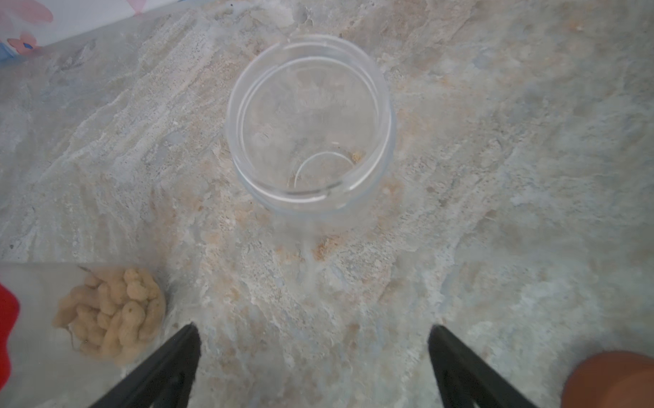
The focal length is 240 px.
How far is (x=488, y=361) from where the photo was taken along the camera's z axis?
0.170 metres

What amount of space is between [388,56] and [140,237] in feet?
0.925

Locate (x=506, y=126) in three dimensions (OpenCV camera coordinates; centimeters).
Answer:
(14.7, -5.9, 20.3)

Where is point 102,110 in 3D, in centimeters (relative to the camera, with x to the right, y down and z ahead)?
(-25.1, -9.7, 25.7)

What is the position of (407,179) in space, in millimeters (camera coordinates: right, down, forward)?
(66, -19, 202)

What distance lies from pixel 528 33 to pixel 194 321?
370 millimetres

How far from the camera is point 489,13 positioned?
22.7 centimetres

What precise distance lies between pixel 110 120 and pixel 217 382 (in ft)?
0.889

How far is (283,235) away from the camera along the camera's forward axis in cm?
20.4

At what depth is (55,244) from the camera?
8.92 inches

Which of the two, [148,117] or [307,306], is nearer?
[307,306]

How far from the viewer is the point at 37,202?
240mm

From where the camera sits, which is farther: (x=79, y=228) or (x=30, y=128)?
(x=30, y=128)

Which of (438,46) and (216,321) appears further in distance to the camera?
(438,46)

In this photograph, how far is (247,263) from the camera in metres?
0.202

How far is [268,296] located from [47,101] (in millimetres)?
345

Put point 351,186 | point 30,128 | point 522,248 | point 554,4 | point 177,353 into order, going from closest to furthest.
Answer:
point 177,353
point 351,186
point 522,248
point 554,4
point 30,128

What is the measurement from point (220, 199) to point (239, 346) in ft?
0.381

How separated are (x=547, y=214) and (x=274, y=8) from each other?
31.2 cm

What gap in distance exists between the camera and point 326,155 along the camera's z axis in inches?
8.47

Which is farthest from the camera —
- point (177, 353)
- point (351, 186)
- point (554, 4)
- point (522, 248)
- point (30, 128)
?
point (30, 128)

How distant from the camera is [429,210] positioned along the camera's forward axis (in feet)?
0.641

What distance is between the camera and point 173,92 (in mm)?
251
